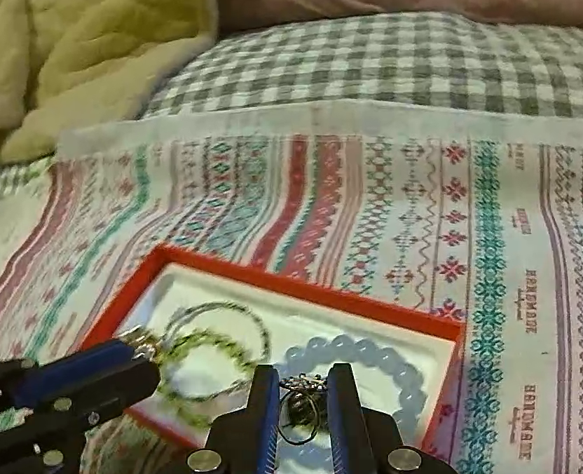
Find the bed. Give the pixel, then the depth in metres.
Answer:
(443,69), 0.342 metres

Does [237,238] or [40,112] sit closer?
[237,238]

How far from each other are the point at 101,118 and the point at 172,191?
136mm

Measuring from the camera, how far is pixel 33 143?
1.595 feet

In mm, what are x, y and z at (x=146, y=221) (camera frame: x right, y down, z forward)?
(-125, -15, 360)

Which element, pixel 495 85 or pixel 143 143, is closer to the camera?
pixel 495 85

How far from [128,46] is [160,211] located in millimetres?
316

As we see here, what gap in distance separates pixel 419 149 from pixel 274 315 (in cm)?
17.0

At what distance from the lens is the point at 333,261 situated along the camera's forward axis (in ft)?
0.895

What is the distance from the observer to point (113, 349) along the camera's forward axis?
0.173m

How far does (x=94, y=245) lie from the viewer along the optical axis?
0.350m

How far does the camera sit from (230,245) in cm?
30.4

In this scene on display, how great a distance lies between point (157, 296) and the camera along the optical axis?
24.4 centimetres

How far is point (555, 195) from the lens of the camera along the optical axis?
27.2cm

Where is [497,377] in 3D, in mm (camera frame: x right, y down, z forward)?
(107, 72, 198)

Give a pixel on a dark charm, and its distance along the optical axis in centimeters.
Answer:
(300, 409), 17.1 centimeters

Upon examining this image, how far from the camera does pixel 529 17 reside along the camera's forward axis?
42.1 centimetres

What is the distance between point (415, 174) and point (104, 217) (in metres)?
0.284

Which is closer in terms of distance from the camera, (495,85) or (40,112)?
(495,85)

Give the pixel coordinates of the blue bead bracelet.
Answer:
[359, 356]
